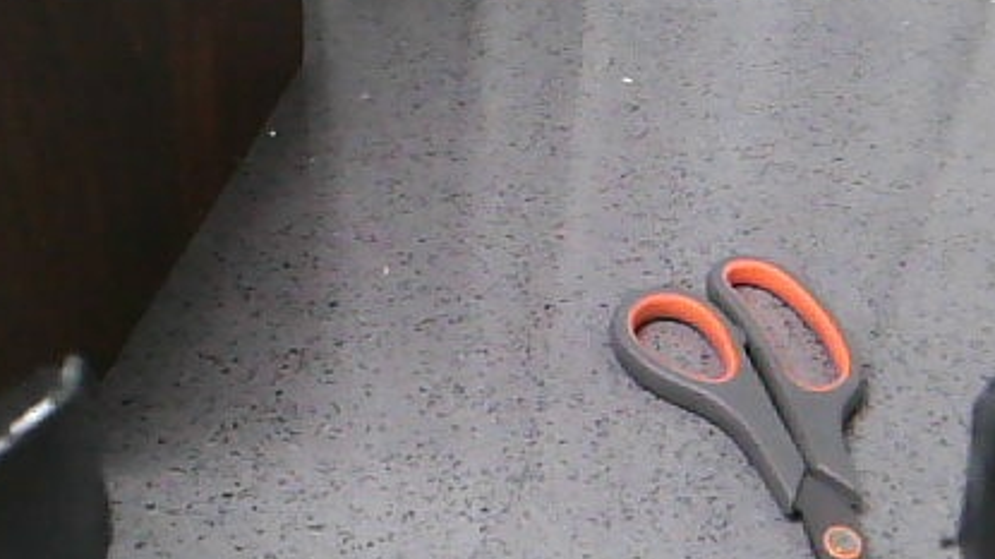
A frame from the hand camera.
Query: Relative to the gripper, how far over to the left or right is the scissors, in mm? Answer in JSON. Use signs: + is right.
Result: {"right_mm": 74}
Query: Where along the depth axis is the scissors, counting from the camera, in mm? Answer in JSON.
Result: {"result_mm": 359}
